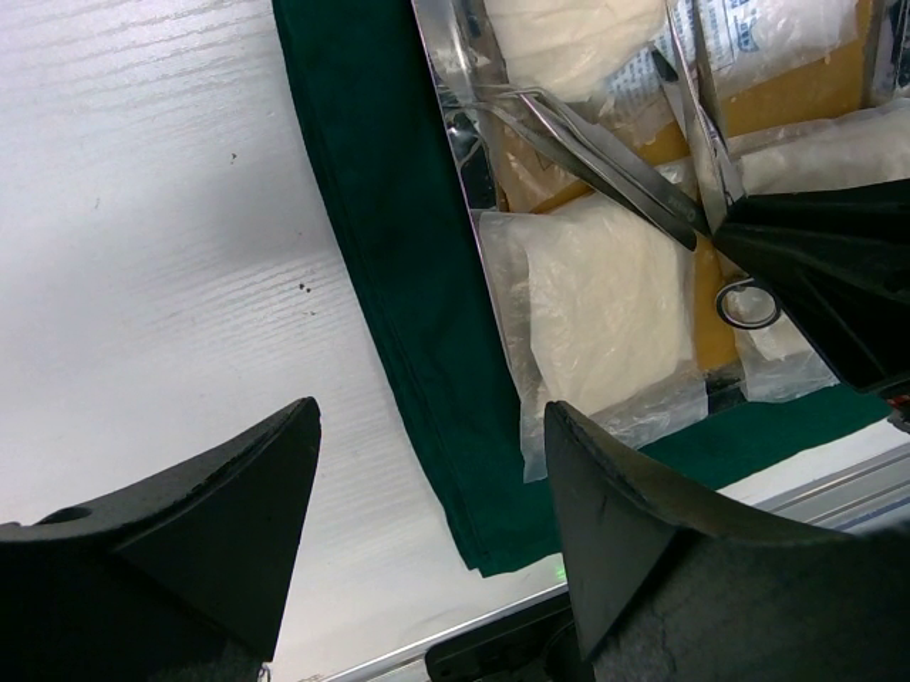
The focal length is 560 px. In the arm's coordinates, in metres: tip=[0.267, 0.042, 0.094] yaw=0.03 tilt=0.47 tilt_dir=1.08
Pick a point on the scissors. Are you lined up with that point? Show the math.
Scissors: at (693, 103)
Spot straight below the gripper: (394, 301)
Gap right in the image: about 0.110 m
Gap up in the image: about 0.070 m
Image right, in the arm's axes = (cos(yaw), sin(yaw)) = (cos(0.03), sin(0.03)) = (1.000, 0.030)
Image up, in the arm's axes = (-sin(yaw), cos(yaw)) = (-0.030, 1.000)
Move = gap right * image right + gap up * image up = 0.110 * (1.000, 0.030) + 0.070 * (-0.030, 1.000) = (0.108, 0.073) m
Goal = tip + move = (0.267, 0.042) + (0.108, 0.073) = (0.375, 0.115) m
Distance to move = sqrt(0.108^2 + 0.073^2) = 0.130 m
Lined up (within 0.02 m)? 0.130 >= 0.02, so no
